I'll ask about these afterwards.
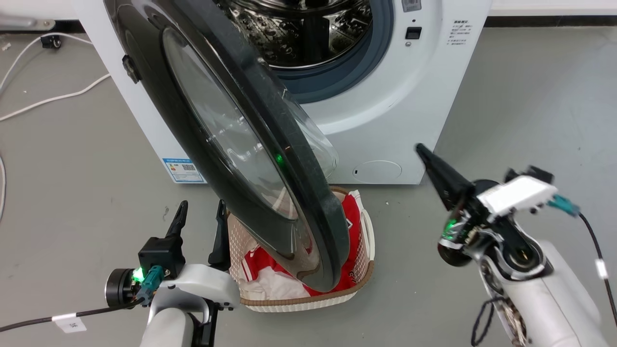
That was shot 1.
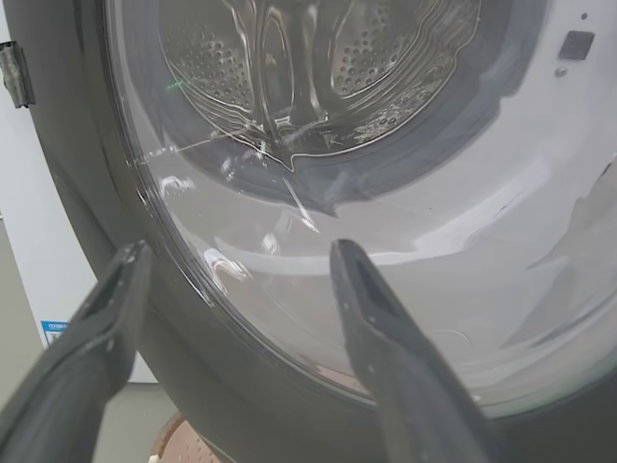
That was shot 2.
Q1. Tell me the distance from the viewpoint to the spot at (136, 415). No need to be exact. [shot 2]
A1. Somewhere near 59 centimetres.

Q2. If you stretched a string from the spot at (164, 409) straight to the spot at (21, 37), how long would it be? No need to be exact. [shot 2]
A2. Somewhere around 48 centimetres.

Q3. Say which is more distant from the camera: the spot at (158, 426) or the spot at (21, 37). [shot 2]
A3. The spot at (158, 426) is farther.

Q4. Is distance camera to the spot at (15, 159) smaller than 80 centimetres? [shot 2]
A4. yes

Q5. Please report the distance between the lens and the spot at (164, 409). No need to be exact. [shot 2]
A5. 59 centimetres.

